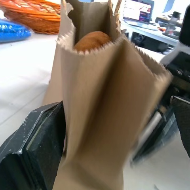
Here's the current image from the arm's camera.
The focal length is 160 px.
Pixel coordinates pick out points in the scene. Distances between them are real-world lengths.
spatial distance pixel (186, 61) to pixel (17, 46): 0.40m.
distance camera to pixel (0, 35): 0.38m.
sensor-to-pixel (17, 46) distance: 0.41m.
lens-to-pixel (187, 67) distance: 0.14m.
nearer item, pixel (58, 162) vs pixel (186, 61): Pixel (58, 162).
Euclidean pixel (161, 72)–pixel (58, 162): 0.06m.
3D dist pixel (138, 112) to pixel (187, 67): 0.10m.
